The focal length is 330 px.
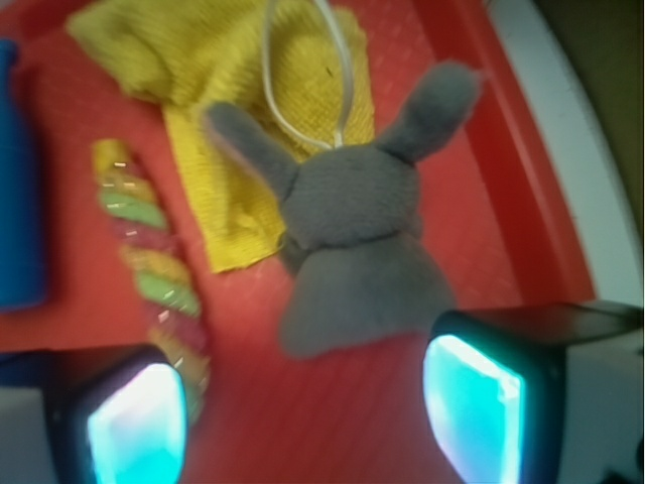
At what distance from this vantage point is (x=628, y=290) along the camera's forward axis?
14.3cm

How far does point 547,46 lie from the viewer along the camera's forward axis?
6.09 inches

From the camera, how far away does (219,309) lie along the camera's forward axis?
14.1cm

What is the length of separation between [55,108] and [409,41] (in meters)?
0.17

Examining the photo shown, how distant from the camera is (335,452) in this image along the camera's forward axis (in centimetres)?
13.6

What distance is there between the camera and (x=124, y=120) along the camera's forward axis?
0.489ft

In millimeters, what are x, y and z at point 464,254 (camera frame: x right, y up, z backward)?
(69, -3, -143)

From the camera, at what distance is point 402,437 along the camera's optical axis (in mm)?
137

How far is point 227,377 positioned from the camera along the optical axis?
13.9cm

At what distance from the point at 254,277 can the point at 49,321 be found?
0.310ft

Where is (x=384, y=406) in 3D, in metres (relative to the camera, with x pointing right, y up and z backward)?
(0.033, -0.068, -0.138)

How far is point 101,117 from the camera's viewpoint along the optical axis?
14.9 cm

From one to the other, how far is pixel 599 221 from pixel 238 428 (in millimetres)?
190
